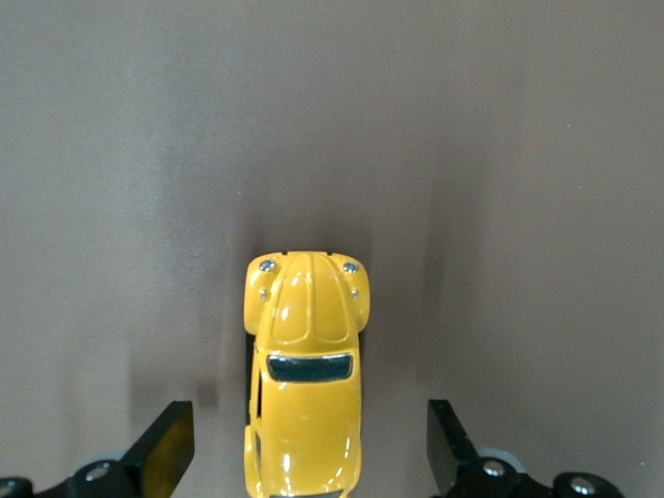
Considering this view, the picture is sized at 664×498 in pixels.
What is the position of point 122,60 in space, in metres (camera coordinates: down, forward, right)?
(-0.070, 0.153, -0.077)

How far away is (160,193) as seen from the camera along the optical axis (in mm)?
158

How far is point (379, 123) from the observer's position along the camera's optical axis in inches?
6.68

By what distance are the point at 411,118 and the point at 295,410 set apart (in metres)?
0.122

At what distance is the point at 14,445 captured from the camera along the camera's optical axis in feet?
0.514

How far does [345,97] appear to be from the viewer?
0.547ft

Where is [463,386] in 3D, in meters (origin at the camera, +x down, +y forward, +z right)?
(0.062, 0.185, 0.059)

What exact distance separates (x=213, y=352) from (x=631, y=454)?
8.26 inches

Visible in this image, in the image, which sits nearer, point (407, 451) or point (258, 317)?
point (258, 317)

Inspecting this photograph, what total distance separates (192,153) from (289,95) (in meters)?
0.044

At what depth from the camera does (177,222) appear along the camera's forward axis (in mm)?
160

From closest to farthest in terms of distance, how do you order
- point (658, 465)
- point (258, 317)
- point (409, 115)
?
1. point (258, 317)
2. point (409, 115)
3. point (658, 465)

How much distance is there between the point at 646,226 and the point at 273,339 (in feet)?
0.599

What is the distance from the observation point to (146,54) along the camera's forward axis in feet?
0.505

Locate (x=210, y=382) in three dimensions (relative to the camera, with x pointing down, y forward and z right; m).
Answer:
(0.054, 0.167, -0.049)

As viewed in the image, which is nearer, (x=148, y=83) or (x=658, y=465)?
(x=148, y=83)

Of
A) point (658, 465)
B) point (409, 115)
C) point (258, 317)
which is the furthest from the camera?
point (658, 465)

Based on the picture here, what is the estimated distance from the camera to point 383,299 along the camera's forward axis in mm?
176

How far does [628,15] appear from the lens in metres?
0.183

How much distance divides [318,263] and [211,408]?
78 mm

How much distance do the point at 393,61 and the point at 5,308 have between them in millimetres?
177

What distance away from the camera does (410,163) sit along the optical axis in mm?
173
